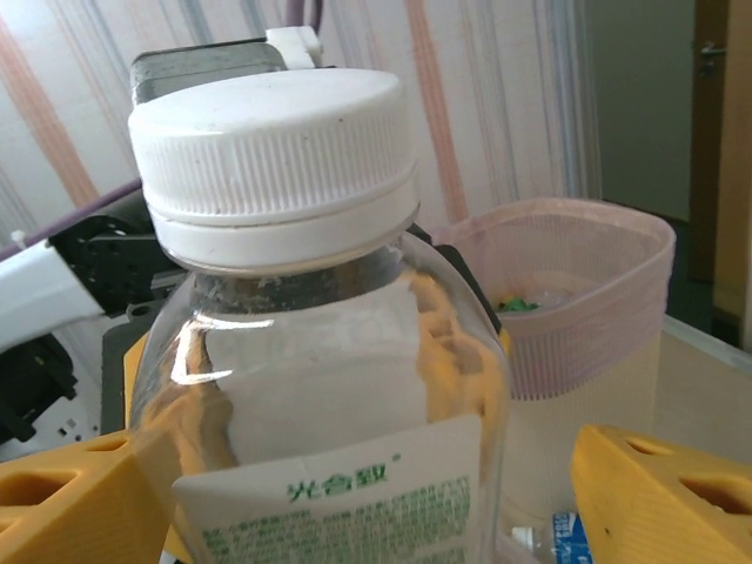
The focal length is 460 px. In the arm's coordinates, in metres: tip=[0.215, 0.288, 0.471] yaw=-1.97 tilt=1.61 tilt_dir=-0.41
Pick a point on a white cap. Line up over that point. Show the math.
White cap: pixel (280, 173)
Going straight down, the gripper lands at: (376, 445)
Error right in the image ≈ 0.001 m
Error up in the image ≈ -0.005 m, after correcting for the viewing angle (in raw pixels, the point is above the landing spot)
Image right, in the arm's axes = (cos(yaw), sin(yaw)) = (cos(-1.97), sin(-1.97)) = (-0.389, -0.921)
Image up, in the arm's axes = (-sin(yaw), cos(yaw)) = (0.921, -0.389)
Move = error right × image right + error up × image up = 0.001 × (-0.389, -0.921) + (-0.005) × (0.921, -0.389) = (-0.005, 0.001) m
New position = tip + move = (0.215, 0.288) + (-0.005, 0.001) = (0.210, 0.289) m
Length of the move = √((-0.005)² + 0.001²) = 0.005 m
Lined up before the move (within 0.02 m)? 0.005 < 0.02, so yes
